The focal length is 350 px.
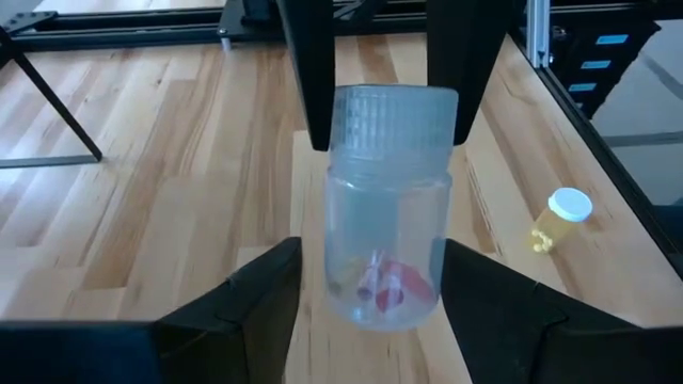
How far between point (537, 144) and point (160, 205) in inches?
15.40

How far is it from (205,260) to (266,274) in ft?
0.790

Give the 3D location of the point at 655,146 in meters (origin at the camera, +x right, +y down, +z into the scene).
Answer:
(1.431, -0.221, 1.568)

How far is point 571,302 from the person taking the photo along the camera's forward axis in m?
0.067

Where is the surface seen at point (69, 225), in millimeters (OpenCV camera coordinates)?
(-254, 29, 317)

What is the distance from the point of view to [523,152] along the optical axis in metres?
0.363

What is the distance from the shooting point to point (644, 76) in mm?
1909

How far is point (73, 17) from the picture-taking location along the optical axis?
1.734ft

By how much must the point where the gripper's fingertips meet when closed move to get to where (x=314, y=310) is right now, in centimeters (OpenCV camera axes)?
(-3.3, 7.0, 15.6)

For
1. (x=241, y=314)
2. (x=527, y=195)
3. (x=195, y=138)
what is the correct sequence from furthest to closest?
1. (x=195, y=138)
2. (x=527, y=195)
3. (x=241, y=314)

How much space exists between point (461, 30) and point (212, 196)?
293 mm

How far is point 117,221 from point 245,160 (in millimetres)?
131

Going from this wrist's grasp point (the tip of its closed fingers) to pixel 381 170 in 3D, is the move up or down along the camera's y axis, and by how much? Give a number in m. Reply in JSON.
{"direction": "up", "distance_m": 0.025}

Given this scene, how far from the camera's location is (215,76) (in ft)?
1.507

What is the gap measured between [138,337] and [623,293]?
342mm

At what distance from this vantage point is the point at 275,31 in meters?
0.489

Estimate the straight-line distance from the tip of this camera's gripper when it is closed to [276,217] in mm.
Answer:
222

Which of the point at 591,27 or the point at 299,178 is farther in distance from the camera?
the point at 591,27

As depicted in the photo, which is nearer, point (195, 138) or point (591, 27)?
point (195, 138)

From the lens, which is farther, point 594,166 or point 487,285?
point 594,166

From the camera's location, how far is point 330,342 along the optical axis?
251mm

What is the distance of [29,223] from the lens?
319 mm

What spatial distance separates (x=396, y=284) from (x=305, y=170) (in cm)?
26.9

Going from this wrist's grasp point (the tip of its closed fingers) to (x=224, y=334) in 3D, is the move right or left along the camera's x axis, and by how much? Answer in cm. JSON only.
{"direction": "left", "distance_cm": 2.7}

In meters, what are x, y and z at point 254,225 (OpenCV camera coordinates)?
(-0.081, 0.028, 0.314)

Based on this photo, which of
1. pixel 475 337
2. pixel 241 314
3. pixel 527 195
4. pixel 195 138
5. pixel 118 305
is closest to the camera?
pixel 241 314

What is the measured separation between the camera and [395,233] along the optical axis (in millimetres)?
92
